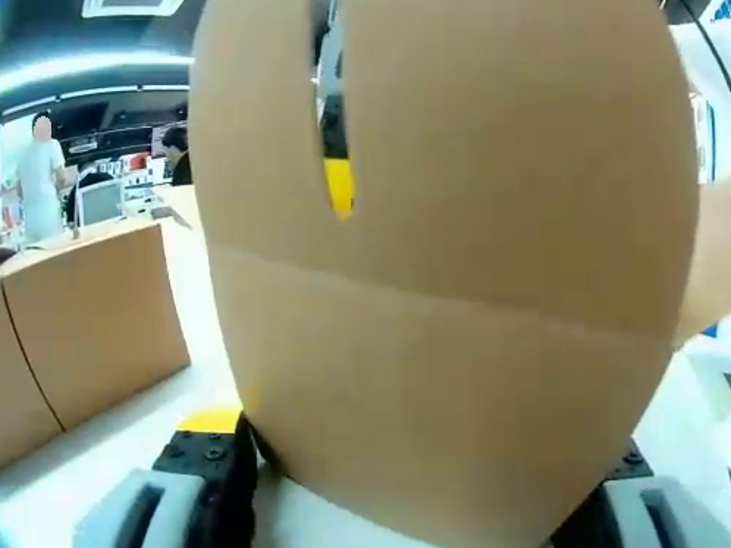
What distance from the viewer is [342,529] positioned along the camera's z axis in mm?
73

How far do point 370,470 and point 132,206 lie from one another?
10.148 feet

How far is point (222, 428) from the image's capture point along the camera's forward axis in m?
0.087

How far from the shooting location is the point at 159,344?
13.9 cm

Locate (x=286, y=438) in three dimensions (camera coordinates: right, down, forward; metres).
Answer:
(-0.024, 0.047, 0.079)

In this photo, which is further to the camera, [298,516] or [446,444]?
[298,516]

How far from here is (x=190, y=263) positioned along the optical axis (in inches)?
13.84

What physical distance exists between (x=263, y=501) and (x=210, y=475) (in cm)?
3.2

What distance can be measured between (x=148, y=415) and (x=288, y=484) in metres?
0.083

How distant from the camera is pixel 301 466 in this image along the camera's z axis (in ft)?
0.265

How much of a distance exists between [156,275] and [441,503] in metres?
0.157

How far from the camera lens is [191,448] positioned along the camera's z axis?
74mm

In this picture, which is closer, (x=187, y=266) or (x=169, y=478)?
(x=169, y=478)

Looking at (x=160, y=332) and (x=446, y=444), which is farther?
(x=160, y=332)

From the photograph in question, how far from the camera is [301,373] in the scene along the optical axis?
0.219 feet

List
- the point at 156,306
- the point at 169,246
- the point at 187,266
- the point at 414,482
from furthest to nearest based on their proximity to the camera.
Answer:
the point at 169,246
the point at 187,266
the point at 156,306
the point at 414,482

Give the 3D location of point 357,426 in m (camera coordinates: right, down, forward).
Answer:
(-0.002, 0.035, 0.064)

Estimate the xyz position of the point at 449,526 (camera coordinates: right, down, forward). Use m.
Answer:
(0.021, 0.069, 0.061)

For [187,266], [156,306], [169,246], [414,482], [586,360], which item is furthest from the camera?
[169,246]

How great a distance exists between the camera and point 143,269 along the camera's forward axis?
12.8 cm

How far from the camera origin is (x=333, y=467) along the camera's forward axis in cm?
7.3

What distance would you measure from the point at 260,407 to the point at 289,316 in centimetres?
3.7

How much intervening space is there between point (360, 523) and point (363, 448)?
0.127 feet
